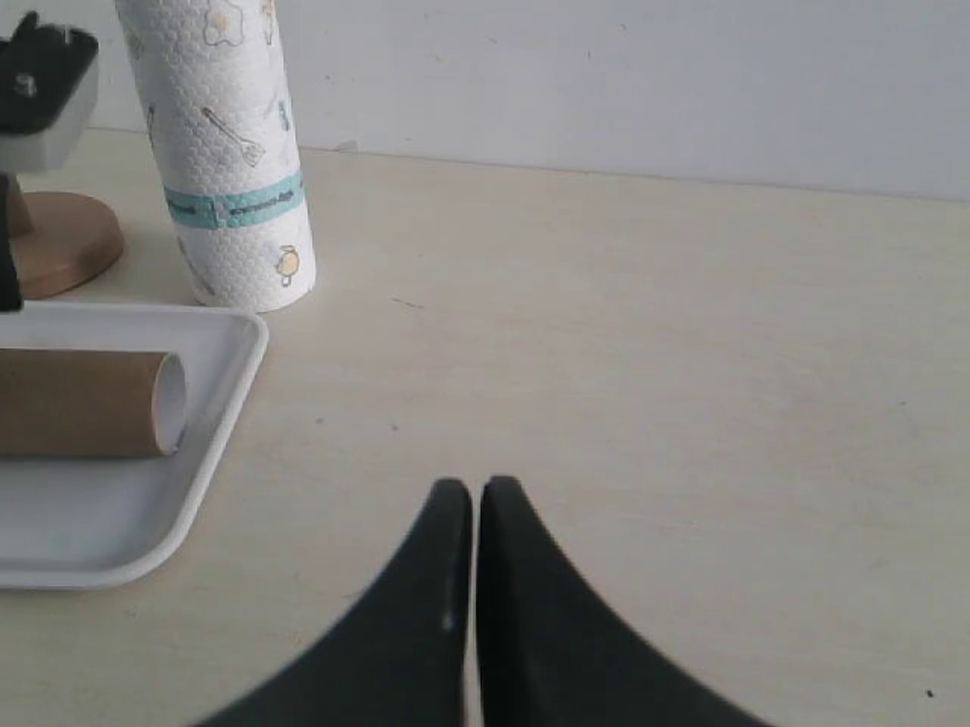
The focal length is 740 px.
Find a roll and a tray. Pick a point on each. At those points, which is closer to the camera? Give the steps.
Roll: pixel (228, 150), depth ≈ 40.8 cm
Tray: pixel (93, 514), depth ≈ 33.5 cm
Compare the depths: 33.5 < 40.8
Answer: tray
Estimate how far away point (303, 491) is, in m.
0.350
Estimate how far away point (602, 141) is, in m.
0.633
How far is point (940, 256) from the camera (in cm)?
54.5
